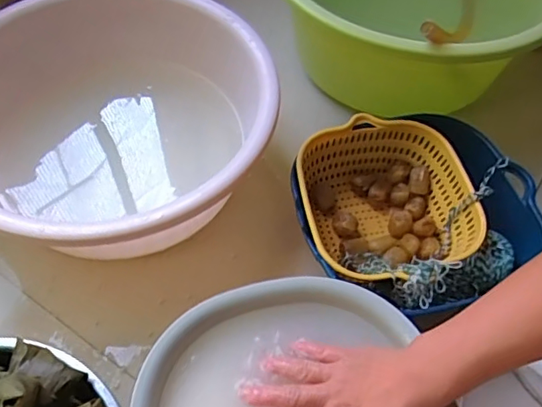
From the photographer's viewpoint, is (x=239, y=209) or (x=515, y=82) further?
(x=515, y=82)

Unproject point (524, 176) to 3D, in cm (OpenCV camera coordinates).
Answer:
(28.9, -3.1, 60.4)

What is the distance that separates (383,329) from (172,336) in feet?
0.648

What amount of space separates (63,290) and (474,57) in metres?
0.537

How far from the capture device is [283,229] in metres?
0.675

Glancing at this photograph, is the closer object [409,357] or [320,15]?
[409,357]

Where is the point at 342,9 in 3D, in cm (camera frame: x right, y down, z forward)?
(14.0, -37.8, 103.0)

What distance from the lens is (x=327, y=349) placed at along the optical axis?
1.590ft

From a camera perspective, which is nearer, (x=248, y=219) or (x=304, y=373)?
(x=304, y=373)

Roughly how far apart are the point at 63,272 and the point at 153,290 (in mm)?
105

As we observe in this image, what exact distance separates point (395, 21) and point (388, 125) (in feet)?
1.663

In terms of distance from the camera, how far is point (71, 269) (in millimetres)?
612

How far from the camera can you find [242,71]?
658mm

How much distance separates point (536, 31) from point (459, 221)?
0.245 meters

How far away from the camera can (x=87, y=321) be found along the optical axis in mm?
595

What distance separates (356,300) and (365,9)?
716 mm

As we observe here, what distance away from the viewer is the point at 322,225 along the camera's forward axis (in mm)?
639

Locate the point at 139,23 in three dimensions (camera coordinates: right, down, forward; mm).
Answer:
(-171, -235, 690)

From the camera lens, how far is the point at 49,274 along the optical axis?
60.9cm

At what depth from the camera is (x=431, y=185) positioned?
0.659 metres

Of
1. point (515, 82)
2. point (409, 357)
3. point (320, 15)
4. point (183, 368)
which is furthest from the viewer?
point (515, 82)

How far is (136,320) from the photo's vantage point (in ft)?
1.964

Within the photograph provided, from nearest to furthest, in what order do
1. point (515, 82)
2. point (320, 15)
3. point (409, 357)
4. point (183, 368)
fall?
point (409, 357)
point (183, 368)
point (320, 15)
point (515, 82)
